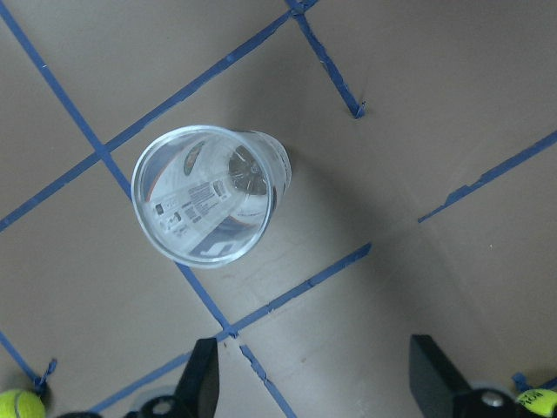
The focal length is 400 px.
What offset, measured in the gripper's frame, separates the fingertips from the tennis ball at (18, 404)? -> The end effector reaches the tennis ball at (18, 404) with its fingertips after moving 30.6 cm left, 18.9 cm down and 26.9 cm forward.
